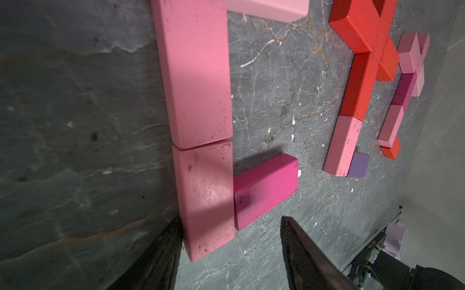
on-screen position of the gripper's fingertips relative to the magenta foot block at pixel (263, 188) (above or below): Below.
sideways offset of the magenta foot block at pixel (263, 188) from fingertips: 2 centimeters to the right.
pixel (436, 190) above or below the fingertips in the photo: Above.
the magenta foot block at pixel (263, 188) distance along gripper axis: 2 centimeters.
